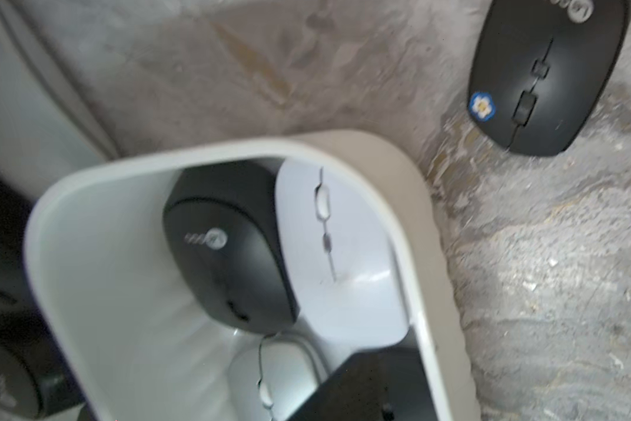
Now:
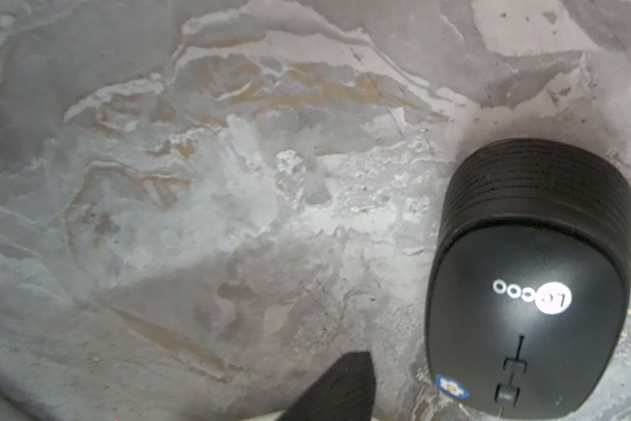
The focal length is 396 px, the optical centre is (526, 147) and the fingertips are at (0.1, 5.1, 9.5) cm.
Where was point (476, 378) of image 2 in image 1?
[506, 88]
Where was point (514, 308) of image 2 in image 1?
[551, 15]
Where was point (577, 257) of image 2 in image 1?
out of view
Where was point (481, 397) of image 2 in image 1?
[504, 112]
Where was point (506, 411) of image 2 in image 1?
[515, 138]
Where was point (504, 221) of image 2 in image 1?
out of view
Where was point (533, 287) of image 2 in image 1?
out of view
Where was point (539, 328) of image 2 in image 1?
[565, 34]
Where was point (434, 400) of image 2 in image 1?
[452, 152]
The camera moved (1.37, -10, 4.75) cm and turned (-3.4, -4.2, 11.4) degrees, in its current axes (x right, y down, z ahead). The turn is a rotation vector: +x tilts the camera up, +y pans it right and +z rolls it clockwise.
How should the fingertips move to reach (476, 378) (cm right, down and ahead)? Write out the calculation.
Match in image 1: (506, 88)
Lens distortion: small
Corrected for the turn = (506, 88) rotated by (3.4, 4.2, -11.4) degrees = (521, 66)
Parallax in y = 66 - 378 = -312 px
Pixels from centre = 66 - 147 = -81 px
Depth = (focal length * move down - pixels from centre * move ahead) / parallax = (396 * (-10) - (-81) * 4.75) / (-312) = (-3960 - (-384.75)) / (-312) = -3575.25 / (-312) = 11.5 cm
Right of the camera ~ -1.4 cm
Down from the camera ~ 6.3 cm
Offset = (right, down, depth) - fingertips = (-1.4, 6.3, 11.5) - (0.1, 5.1, 9.5) = (-1.5, 1.2, 2.0) cm
Between the fingers? no
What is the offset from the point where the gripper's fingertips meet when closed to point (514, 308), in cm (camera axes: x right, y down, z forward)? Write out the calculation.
Match in image 1: (551, 15)
Lens distortion: small
Corrected for the turn = (551, 15) rotated by (3.4, 4.2, -11.4) degrees = (551, -18)
Parallax in y = -18 - 308 = -326 px
Pixels from centre = -18 - 147 = -165 px
Depth = (focal length * move down - pixels from centre * move ahead) / parallax = (396 * (-10) - (-165) * 4.75) / (-326) = (-3960 - (-783.75)) / (-326) = -3176.25 / (-326) = 9.7 cm
Right of the camera ~ -0.3 cm
Down from the camera ~ 3.7 cm
Offset = (right, down, depth) - fingertips = (-0.3, 3.7, 9.7) - (0.1, 5.1, 9.5) = (-0.4, -1.4, 0.2) cm
Between the fingers? maybe
